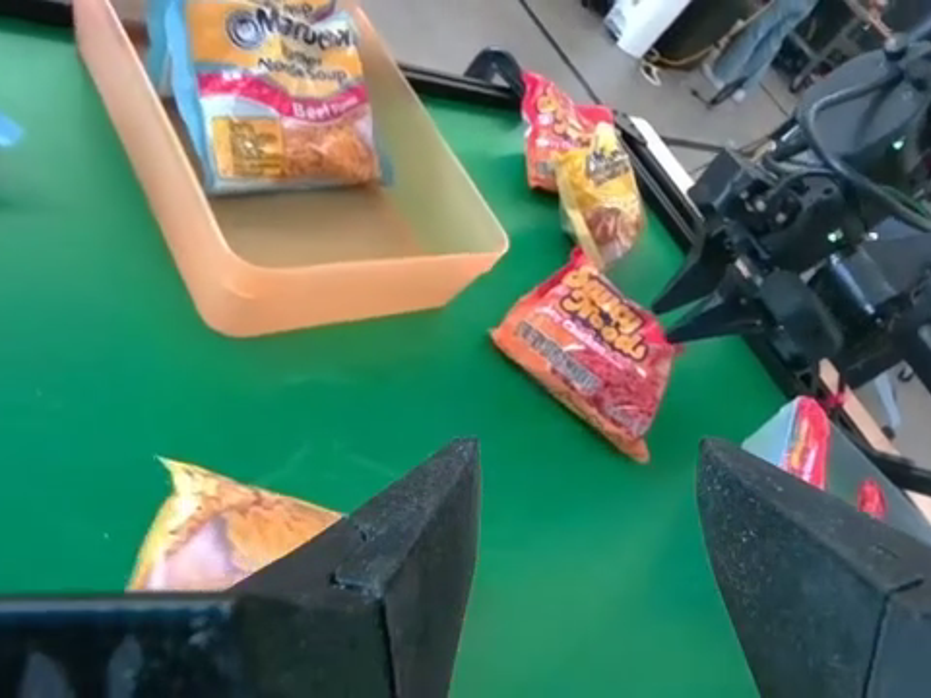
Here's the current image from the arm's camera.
Determine if the end effector, advanced 5 inches along its pointing direction, would still be short of the Beef packet at 258,57. (Y/N)

Y

Lateral offset, tool tip to the Beef packet at 258,57 in inches?

left by 6.9

Up or down, in the image from the gripper's camera, to point the fingers at the Beef packet at 258,57?

up

